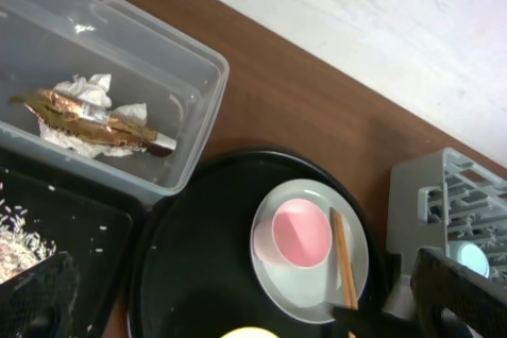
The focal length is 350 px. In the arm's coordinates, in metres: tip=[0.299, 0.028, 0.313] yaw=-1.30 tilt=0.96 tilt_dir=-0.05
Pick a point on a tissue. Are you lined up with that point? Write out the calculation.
Tissue: pixel (83, 87)
Spot straight below the gripper: (119, 296)
Gap right in the image ~ -0.077 m
Gap up in the image ~ 0.211 m
Image right, in the arm's axes = (cos(yaw), sin(yaw)) = (cos(-1.30), sin(-1.30)) = (0.267, -0.964)
Image up, in the arm's axes = (-sin(yaw), cos(yaw)) = (0.964, 0.267)
Move = gap right * image right + gap up * image up = -0.077 * (0.267, -0.964) + 0.211 * (0.964, 0.267) = (0.183, 0.131) m
Goal = tip + move = (0.299, 0.028) + (0.183, 0.131) = (0.482, 0.159) m
Length of the move = sqrt(0.183**2 + 0.131**2) = 0.225 m
Lined up (within 0.02 m)? 0.225 >= 0.02, so no
